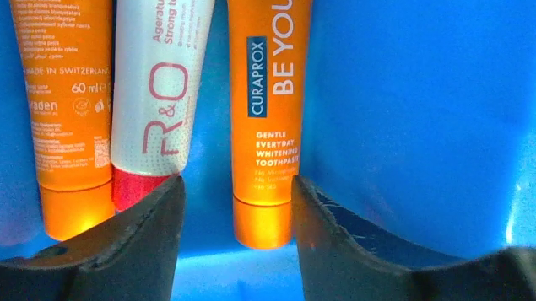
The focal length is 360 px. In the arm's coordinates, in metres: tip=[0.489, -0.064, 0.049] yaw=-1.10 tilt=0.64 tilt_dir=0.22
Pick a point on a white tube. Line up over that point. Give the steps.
White tube: pixel (160, 63)
Where the gripper would land: (234, 185)
Error right in the image ≈ -0.026 m
Error up in the image ≈ 0.050 m
Image right, in the arm's axes = (cos(yaw), sin(yaw)) = (cos(-1.10), sin(-1.10)) = (0.454, -0.891)
Image up, in the arm's axes = (-sin(yaw), cos(yaw)) = (0.891, 0.454)
Move = error right · image right + error up · image up = -0.026 · (0.454, -0.891) + 0.050 · (0.891, 0.454) = (0.033, 0.046) m
New position = tip + move = (0.489, -0.064) + (0.033, 0.046) = (0.522, -0.018) m
Distance to move = √(0.033² + 0.046²) = 0.057 m
Lined up already (within 0.02 m)? 0.057 ≥ 0.02, so no
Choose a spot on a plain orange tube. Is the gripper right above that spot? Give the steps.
Plain orange tube: pixel (59, 72)
Where the gripper would land: (234, 185)
Error right in the image ≈ -0.063 m
Error up in the image ≈ 0.048 m
Image right, in the arm's axes = (cos(yaw), sin(yaw)) = (cos(-1.10), sin(-1.10)) = (0.454, -0.891)
Image up, in the arm's axes = (-sin(yaw), cos(yaw)) = (0.891, 0.454)
Move = error right · image right + error up · image up = -0.063 · (0.454, -0.891) + 0.048 · (0.891, 0.454) = (0.014, 0.078) m
New position = tip + move = (0.489, -0.064) + (0.014, 0.078) = (0.503, 0.014) m
Distance to move = √(0.014² + 0.078²) = 0.079 m
Lined up (within 0.02 m)? 0.079 ≥ 0.02, so no
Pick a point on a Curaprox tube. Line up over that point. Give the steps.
Curaprox tube: pixel (268, 97)
Where the gripper would land: (234, 185)
Error right in the image ≈ 0.012 m
Error up in the image ≈ 0.037 m
Image right, in the arm's axes = (cos(yaw), sin(yaw)) = (cos(-1.10), sin(-1.10)) = (0.454, -0.891)
Image up, in the arm's axes = (-sin(yaw), cos(yaw)) = (0.891, 0.454)
Move = error right · image right + error up · image up = 0.012 · (0.454, -0.891) + 0.037 · (0.891, 0.454) = (0.038, 0.006) m
New position = tip + move = (0.489, -0.064) + (0.038, 0.006) = (0.527, -0.058) m
Distance to move = √(0.038² + 0.006²) = 0.038 m
Lined up already (within 0.02 m)? 0.038 ≥ 0.02, so no
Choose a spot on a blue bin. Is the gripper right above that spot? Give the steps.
Blue bin: pixel (426, 88)
Where the gripper would land: (234, 185)
Error right in the image ≈ 0.046 m
Error up in the image ≈ 0.045 m
Image right, in the arm's axes = (cos(yaw), sin(yaw)) = (cos(-1.10), sin(-1.10)) = (0.454, -0.891)
Image up, in the arm's axes = (-sin(yaw), cos(yaw)) = (0.891, 0.454)
Move = error right · image right + error up · image up = 0.046 · (0.454, -0.891) + 0.045 · (0.891, 0.454) = (0.061, -0.021) m
New position = tip + move = (0.489, -0.064) + (0.061, -0.021) = (0.550, -0.085) m
Distance to move = √(0.061² + (-0.021)²) = 0.065 m
Lined up (within 0.02 m)? 0.065 ≥ 0.02, so no
